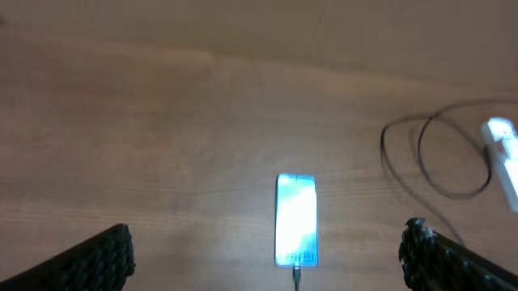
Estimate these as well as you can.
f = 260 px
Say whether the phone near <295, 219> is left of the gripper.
no

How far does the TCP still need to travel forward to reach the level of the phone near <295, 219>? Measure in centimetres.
Still 29.9 centimetres.

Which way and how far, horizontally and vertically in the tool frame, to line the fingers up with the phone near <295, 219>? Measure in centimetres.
Shift 6.5 centimetres to the right and 25.7 centimetres down.

